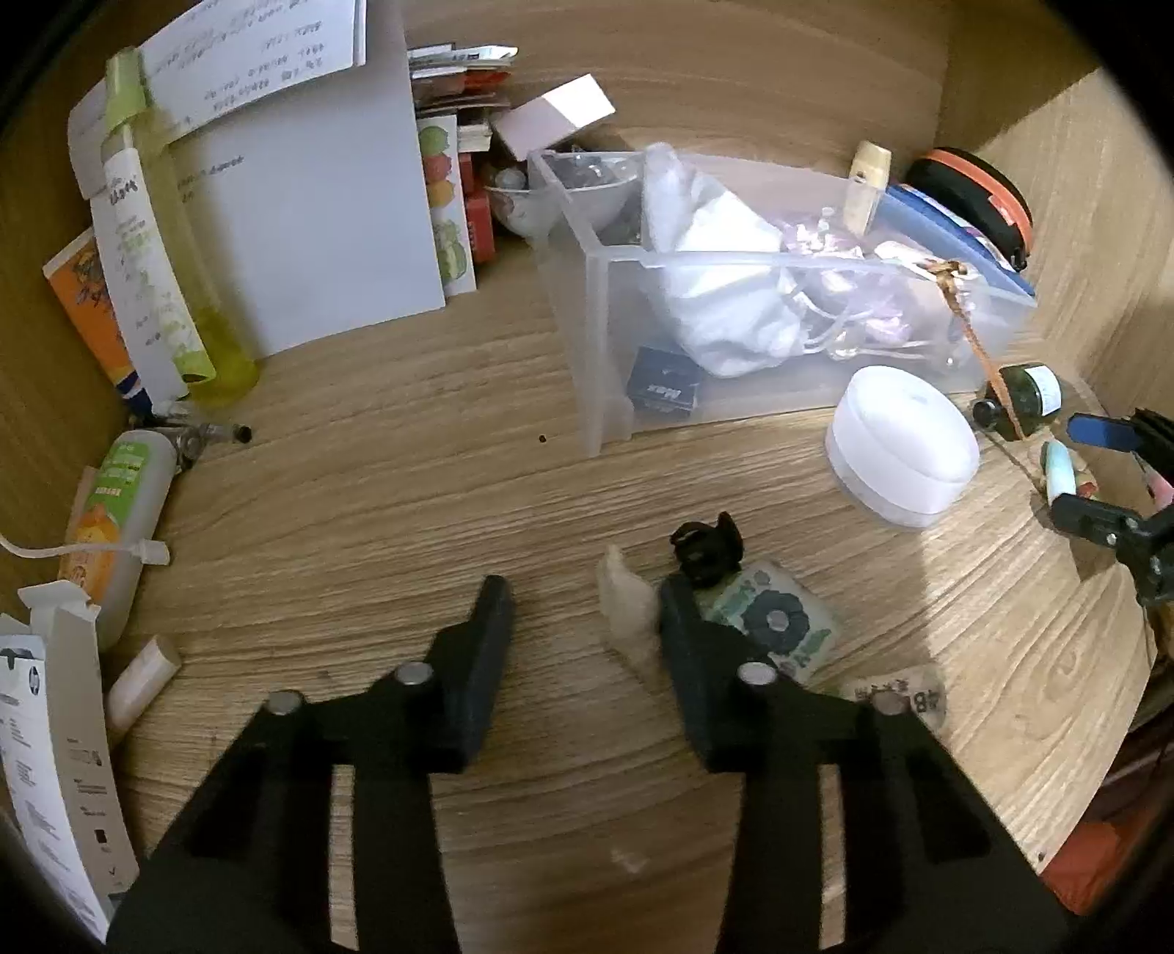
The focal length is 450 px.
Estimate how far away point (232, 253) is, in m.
0.165
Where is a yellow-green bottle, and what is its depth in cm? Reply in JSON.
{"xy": [221, 359], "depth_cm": 17.5}
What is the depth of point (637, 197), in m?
0.233
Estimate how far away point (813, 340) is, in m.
0.146
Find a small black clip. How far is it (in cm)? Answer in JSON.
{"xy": [706, 551], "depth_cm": 12.5}
